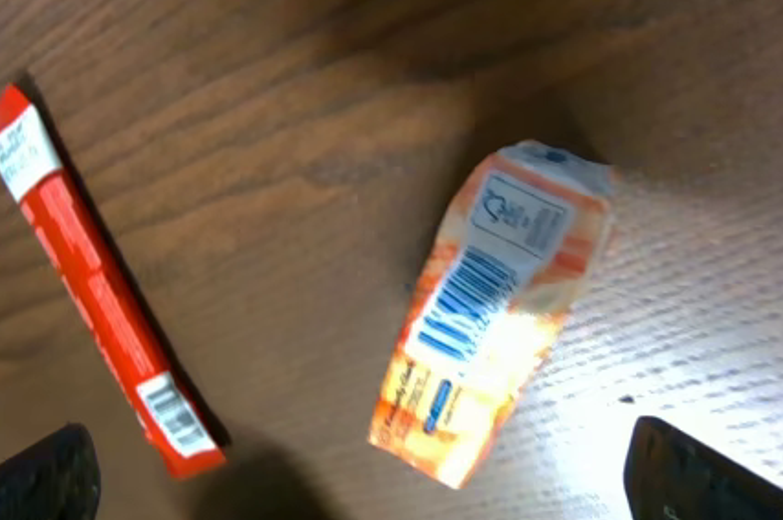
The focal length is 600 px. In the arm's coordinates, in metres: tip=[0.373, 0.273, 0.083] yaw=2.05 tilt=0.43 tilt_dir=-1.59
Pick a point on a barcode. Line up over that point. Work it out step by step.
Barcode: at (477, 288)
Where the gripper would land: (420, 381)
Offset right in the picture ≈ 0.011 m
Offset up in the picture ≈ 0.023 m
Picture right, in the arm's axes = (cos(yaw), sin(yaw)) = (cos(2.05), sin(2.05)) = (-0.461, 0.887)
Picture up, in the arm's axes = (-sin(yaw), cos(yaw)) = (-0.887, -0.461)
Move = offset right × picture right + offset up × picture up = 0.011 × (-0.461, 0.887) + 0.023 × (-0.887, -0.461) = (-0.025, -0.001) m
New position = tip + move = (0.373, 0.273) + (-0.025, -0.001) = (0.348, 0.272) m
Distance to move = √((-0.025)² + (-0.001)²) = 0.025 m
Lined up before the move (within 0.02 m)? 0.025 ≥ 0.02, so no
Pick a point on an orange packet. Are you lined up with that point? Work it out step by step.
Orange packet: at (527, 224)
Where the gripper would land: (420, 381)
Offset right in the picture ≈ 0.020 m
Offset up in the picture ≈ 0.036 m
Picture right, in the arm's axes = (cos(yaw), sin(yaw)) = (cos(2.05), sin(2.05)) = (-0.461, 0.887)
Picture up, in the arm's axes = (-sin(yaw), cos(yaw)) = (-0.887, -0.461)
Move = offset right × picture right + offset up × picture up = 0.020 × (-0.461, 0.887) + 0.036 × (-0.887, -0.461) = (-0.041, 0.001) m
New position = tip + move = (0.373, 0.273) + (-0.041, 0.001) = (0.332, 0.274) m
Distance to move = √((-0.041)² + 0.001²) = 0.041 m
Lined up (within 0.02 m)? 0.041 ≥ 0.02, so no
